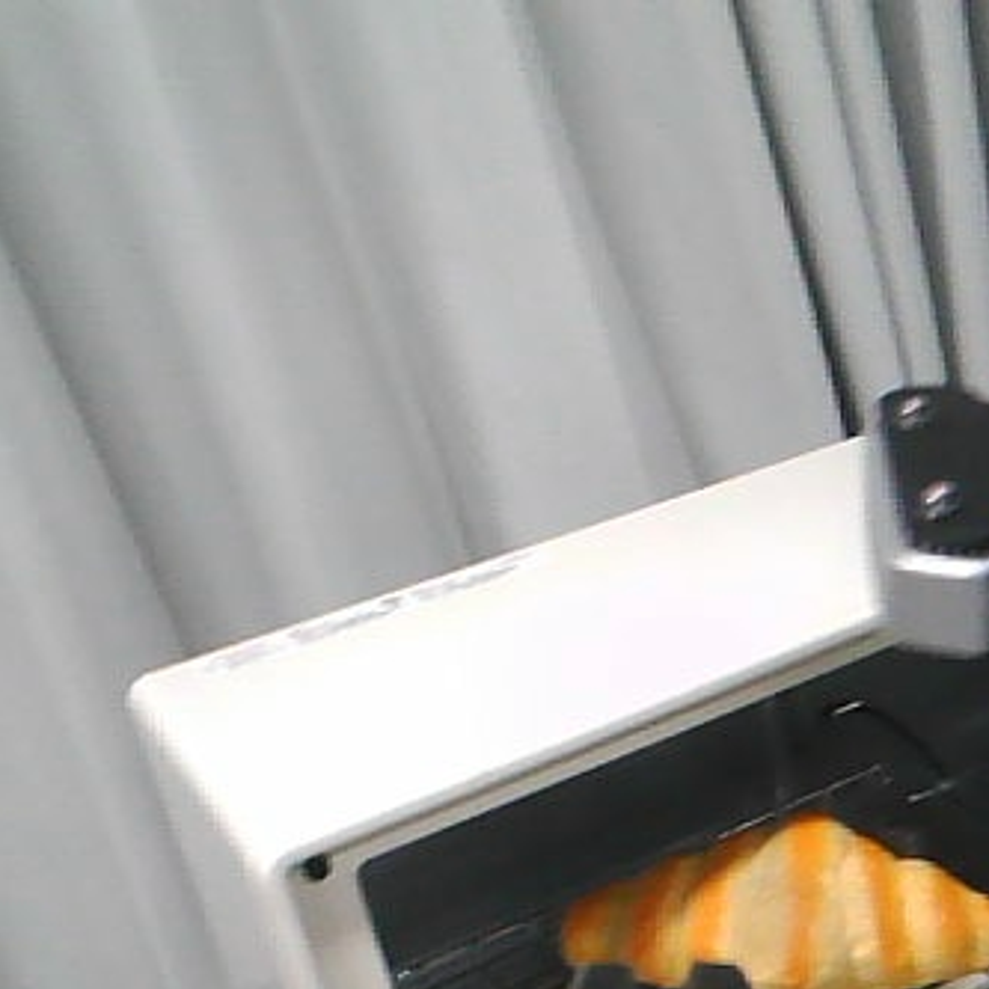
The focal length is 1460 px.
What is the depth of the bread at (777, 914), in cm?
51.7
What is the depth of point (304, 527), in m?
0.699
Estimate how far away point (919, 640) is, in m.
0.320
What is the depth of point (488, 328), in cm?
72.3
